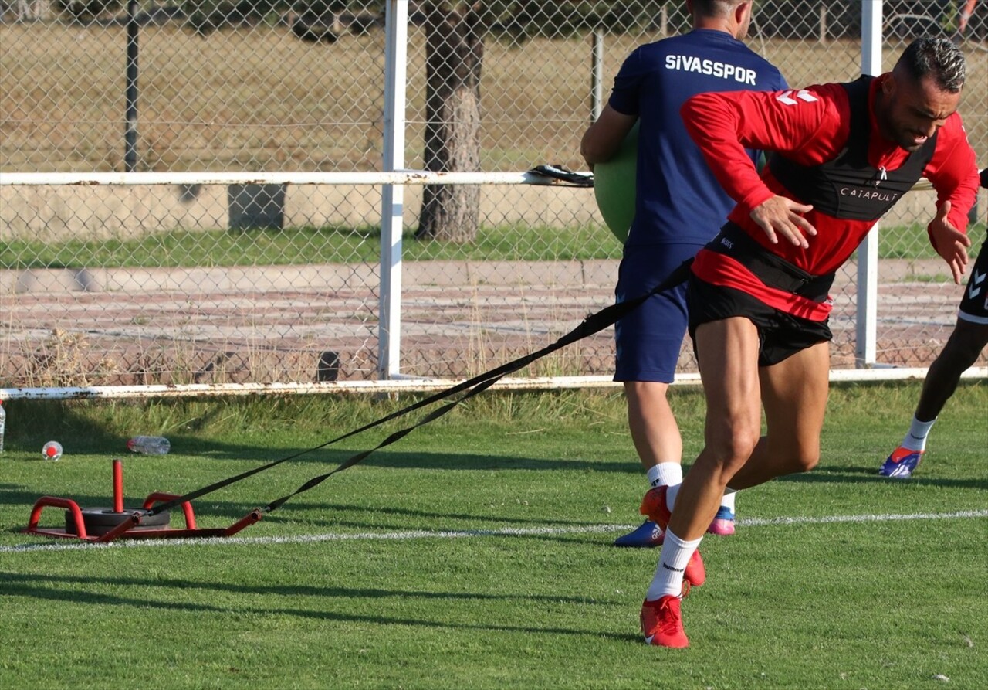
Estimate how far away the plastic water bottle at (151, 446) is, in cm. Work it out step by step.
Opposite edges: (126, 444), (170, 446)
Real size ≈ 25.0 cm
Apparent size = √((170 - 126)² + (446 - 444)²) = 44 px
Focal length ≈ 2920 px
Distance = focal length · real size / apparent size = 2920 · 25.0 / 44 = 1659.1 cm
